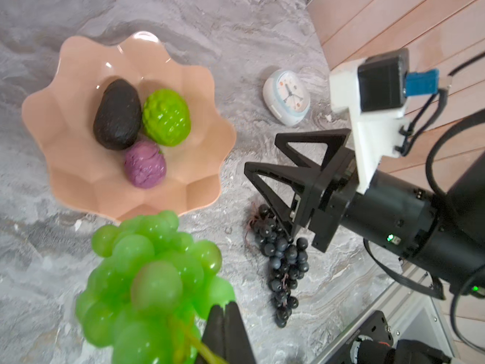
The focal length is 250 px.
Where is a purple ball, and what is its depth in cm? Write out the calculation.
Location: (146, 168)
Edge pixels: (127, 175), (162, 154)
Size in the image = sqrt((162 - 127)^2 + (175 - 154)^2) = 41 px
Real size ≈ 5.1 cm
Depth = focal length * real size / size in the image = 250 * 5.1 / 41 = 31.1 cm
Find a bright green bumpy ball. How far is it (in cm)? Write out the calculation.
Location: (166, 110)
Edge pixels: (143, 121), (189, 114)
Size in the image = sqrt((189 - 143)^2 + (121 - 114)^2) = 47 px
Real size ≈ 6.1 cm
Depth = focal length * real size / size in the image = 250 * 6.1 / 47 = 32.4 cm
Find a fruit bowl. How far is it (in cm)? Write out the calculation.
Location: (90, 186)
Edge pixels: (31, 134), (220, 116)
Size in the image = sqrt((220 - 31)^2 + (134 - 116)^2) = 190 px
Real size ≈ 23.7 cm
Depth = focal length * real size / size in the image = 250 * 23.7 / 190 = 31.2 cm
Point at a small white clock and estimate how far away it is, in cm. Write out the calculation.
Location: (287, 99)
Edge pixels: (271, 74), (301, 119)
Size in the image = sqrt((301 - 271)^2 + (119 - 74)^2) = 54 px
Real size ≈ 10.2 cm
Depth = focal length * real size / size in the image = 250 * 10.2 / 54 = 47.2 cm
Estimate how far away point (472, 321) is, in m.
0.60
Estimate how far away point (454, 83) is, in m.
0.51
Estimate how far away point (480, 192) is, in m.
0.14
